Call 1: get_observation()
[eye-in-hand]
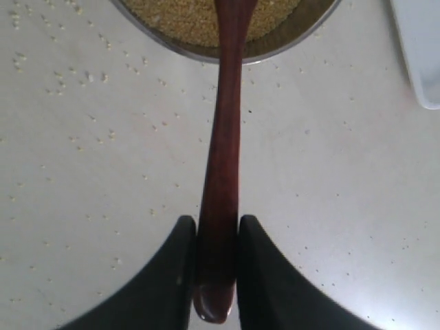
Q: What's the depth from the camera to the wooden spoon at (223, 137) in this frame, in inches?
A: 4.4in
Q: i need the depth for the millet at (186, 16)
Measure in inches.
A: 6.7in
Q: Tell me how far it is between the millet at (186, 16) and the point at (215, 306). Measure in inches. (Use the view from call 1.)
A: 5.2in
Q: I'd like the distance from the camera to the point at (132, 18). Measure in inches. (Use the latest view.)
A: 5.7in
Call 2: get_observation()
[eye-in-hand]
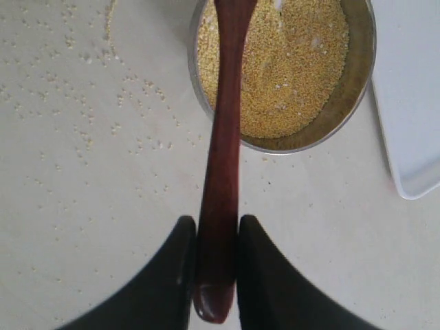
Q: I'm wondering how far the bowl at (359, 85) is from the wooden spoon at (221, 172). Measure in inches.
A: 7.4in
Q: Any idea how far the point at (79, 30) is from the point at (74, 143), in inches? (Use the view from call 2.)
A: 3.2in
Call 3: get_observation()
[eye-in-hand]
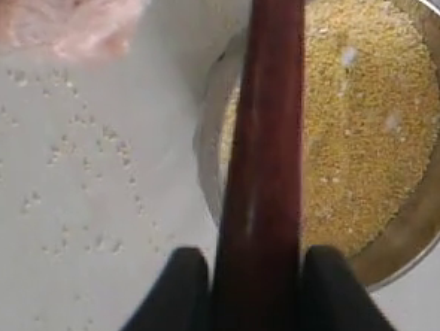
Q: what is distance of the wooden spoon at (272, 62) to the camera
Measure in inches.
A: 4.4in
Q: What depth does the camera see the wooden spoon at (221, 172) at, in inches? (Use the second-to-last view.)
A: 4.3in
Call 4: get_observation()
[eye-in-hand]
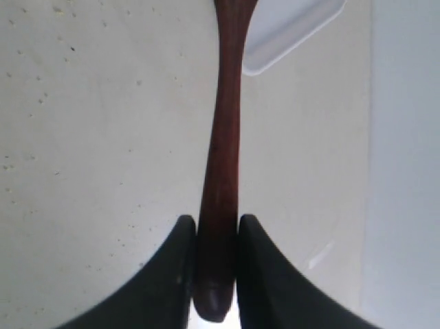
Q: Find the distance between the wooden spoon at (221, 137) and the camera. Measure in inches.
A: 4.4in
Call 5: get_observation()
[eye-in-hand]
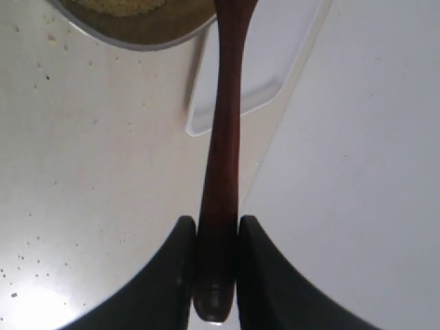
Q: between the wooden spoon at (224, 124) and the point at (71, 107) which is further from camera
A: the point at (71, 107)
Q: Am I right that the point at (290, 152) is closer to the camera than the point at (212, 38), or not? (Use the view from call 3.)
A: yes
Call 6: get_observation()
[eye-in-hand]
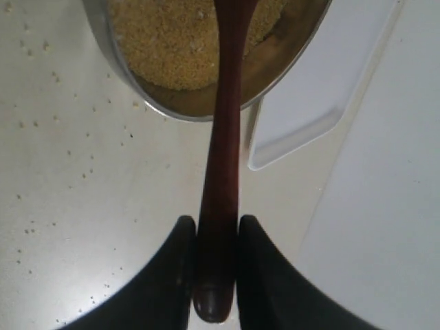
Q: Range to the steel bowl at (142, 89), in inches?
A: 5.4in
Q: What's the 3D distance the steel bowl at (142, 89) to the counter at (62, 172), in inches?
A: 4.4in
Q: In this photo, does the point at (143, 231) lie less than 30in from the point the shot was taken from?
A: yes
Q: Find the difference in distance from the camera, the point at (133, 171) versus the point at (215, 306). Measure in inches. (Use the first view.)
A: 5.2in
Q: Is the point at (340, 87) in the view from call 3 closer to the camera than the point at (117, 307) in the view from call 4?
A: no
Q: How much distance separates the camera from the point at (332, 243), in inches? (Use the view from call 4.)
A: 28.3in
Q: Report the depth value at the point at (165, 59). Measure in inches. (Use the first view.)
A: 8.6in
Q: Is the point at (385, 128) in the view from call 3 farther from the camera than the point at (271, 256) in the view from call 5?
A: yes
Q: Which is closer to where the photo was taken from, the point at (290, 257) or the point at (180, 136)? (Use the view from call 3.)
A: the point at (290, 257)
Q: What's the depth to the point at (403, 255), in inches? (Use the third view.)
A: 13.3in
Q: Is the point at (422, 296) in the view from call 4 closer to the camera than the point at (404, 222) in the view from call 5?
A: no
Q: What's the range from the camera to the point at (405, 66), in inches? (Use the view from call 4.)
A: 19.5in
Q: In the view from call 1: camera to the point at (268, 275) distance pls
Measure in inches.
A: 3.1in
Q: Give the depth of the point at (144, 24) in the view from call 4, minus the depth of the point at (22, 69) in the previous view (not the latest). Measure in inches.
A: 2.8in
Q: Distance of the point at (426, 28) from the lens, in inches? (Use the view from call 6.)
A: 16.3in
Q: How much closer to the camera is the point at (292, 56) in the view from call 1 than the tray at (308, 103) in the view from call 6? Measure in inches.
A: 5.9in
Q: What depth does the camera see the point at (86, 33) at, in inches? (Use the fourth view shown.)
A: 9.3in
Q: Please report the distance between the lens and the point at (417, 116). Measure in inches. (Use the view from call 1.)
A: 12.3in
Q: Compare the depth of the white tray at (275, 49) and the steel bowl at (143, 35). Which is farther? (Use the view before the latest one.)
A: the white tray
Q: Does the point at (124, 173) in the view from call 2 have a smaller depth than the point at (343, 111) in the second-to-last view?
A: yes
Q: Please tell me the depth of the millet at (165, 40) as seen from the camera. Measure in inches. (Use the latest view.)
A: 6.2in
